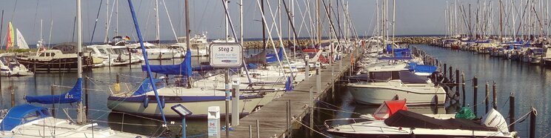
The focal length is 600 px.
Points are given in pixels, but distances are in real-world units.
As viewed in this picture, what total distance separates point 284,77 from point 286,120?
36.6 feet

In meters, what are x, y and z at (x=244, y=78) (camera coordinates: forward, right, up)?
(31.10, -1.59, -0.48)

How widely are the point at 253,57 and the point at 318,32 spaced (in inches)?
1515

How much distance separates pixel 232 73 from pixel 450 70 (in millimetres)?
16246

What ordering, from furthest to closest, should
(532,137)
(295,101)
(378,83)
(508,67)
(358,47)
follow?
(358,47), (508,67), (378,83), (295,101), (532,137)

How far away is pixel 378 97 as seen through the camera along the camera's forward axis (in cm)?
2999

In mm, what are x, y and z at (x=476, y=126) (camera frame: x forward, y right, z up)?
(19024, 6568, -1881)

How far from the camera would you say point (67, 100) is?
21096 millimetres

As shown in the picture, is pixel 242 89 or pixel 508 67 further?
pixel 508 67

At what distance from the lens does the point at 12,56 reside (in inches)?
2776

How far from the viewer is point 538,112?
28.2 metres

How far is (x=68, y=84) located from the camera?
51335mm

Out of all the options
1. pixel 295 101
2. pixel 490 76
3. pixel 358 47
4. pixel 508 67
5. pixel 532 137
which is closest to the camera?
pixel 532 137

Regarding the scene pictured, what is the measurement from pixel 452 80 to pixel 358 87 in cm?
1235

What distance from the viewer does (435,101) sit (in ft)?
98.1

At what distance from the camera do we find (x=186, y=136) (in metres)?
24.1

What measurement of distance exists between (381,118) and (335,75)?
1524cm

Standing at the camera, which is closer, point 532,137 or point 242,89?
point 532,137

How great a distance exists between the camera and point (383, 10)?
6308cm

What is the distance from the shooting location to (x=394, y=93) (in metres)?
29.7

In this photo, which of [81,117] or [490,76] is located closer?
[81,117]

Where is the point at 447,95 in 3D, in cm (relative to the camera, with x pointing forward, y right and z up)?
(3285, 967, -148)

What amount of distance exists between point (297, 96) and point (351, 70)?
20169 millimetres
